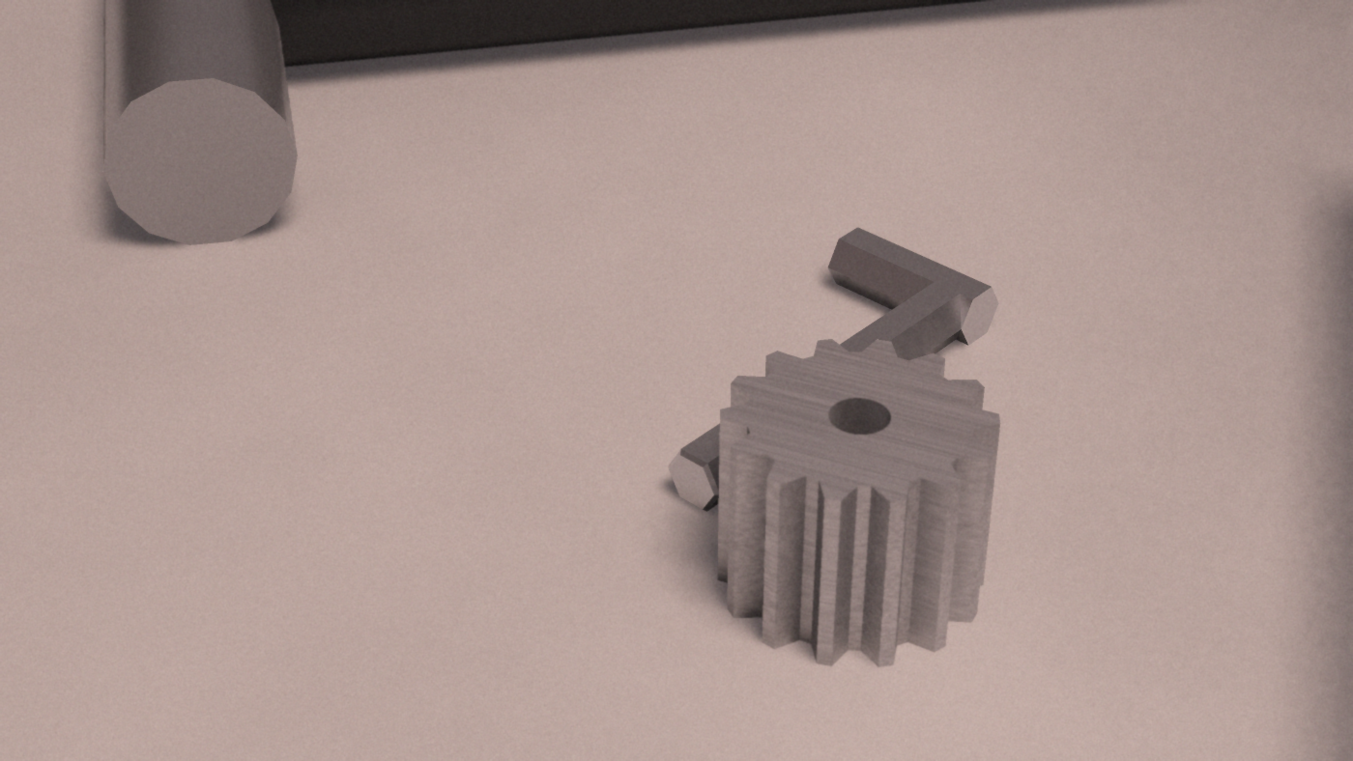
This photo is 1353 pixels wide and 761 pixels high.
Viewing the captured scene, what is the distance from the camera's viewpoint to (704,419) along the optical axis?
0.28 meters

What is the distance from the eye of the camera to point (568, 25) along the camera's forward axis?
1.170 ft

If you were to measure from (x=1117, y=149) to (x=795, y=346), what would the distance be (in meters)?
0.08

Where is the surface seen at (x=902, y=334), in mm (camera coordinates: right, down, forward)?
(29, -6, 284)

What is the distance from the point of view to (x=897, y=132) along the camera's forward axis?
0.34 metres

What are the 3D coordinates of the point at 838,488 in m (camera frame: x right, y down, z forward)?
(0.017, 0.011, 0.231)

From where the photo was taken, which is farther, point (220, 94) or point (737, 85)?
point (737, 85)

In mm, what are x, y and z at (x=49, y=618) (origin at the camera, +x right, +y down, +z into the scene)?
(-72, 27, 249)

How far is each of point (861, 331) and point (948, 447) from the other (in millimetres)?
49

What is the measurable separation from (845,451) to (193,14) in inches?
5.31

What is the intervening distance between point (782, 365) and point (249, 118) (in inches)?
3.86

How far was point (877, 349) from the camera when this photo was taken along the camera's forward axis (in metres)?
0.25

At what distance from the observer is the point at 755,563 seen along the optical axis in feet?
0.80

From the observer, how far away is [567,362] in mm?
291

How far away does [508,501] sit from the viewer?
0.27 m

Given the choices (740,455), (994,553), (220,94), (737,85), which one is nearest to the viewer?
(740,455)

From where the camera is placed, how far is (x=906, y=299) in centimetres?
29.6

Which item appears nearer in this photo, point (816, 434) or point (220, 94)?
point (816, 434)

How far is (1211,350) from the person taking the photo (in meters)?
0.29

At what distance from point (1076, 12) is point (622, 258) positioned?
4.40 inches

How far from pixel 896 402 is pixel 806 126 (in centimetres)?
11.0

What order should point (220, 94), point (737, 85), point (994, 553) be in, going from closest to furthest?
point (994, 553) < point (220, 94) < point (737, 85)

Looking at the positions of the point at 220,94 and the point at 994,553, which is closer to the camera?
the point at 994,553
